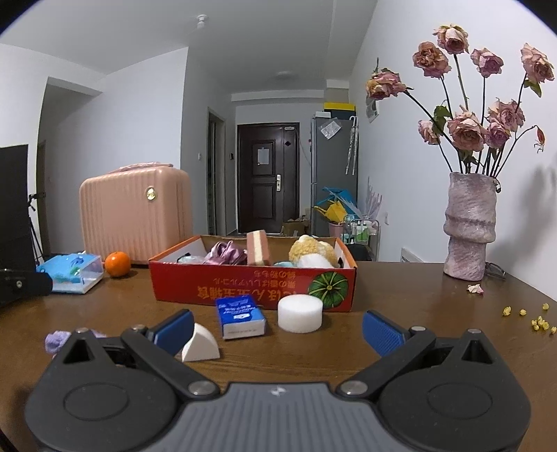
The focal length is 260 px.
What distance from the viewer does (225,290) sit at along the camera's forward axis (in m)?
0.385

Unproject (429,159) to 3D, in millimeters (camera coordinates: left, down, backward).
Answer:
(-742, -457, -1072)

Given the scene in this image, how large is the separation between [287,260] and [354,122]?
281.3cm

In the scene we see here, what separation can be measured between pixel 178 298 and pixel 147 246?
0.229 metres

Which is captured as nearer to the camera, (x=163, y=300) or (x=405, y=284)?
(x=163, y=300)

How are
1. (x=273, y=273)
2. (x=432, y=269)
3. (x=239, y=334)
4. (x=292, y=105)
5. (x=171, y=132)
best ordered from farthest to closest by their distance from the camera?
(x=292, y=105), (x=171, y=132), (x=432, y=269), (x=273, y=273), (x=239, y=334)

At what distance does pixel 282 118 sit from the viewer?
4.435m

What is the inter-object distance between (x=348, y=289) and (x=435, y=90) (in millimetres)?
1137

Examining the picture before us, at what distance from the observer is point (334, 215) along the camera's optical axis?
2.677m

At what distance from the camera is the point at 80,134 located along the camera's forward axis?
2.605 metres

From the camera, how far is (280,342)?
12.04 inches

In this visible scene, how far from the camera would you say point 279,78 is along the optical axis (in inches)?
136.50

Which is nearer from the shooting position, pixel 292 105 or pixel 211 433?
pixel 211 433

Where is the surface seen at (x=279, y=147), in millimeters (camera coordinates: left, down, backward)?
(-4, -1963, -4625)

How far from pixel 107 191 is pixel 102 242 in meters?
0.134

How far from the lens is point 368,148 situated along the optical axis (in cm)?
231.9

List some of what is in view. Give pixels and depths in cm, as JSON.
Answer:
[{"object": "white foam wedge", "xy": [200, 344], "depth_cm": 25.8}, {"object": "yellow sponge", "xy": [312, 248], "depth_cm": 43.4}, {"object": "small blue tissue pack", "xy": [241, 316], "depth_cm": 31.3}, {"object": "pink-and-cream sponge", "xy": [258, 248], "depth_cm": 39.7}, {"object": "red cardboard box", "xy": [251, 289], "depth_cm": 38.0}, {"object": "white foam cylinder", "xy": [300, 313], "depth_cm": 32.3}]

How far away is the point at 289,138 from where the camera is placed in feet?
14.965
